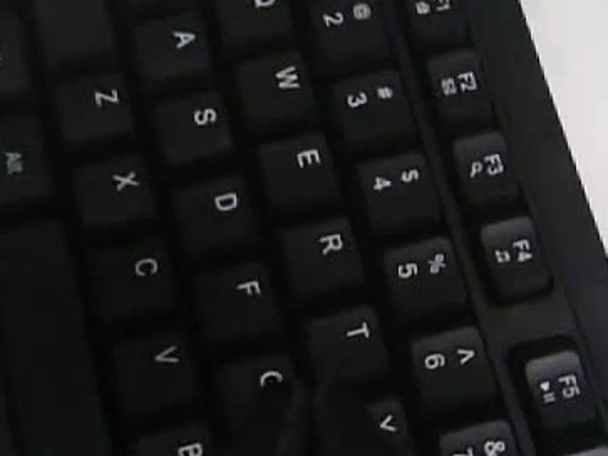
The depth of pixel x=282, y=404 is 106 millimeters.
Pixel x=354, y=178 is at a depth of 176 millimeters.
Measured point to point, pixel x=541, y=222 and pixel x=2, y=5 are 126 millimeters apart.
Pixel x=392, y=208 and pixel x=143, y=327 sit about 57 millimeters from each other.
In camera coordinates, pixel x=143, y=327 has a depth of 167 millimeters.
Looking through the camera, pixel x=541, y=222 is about 176 millimeters away.
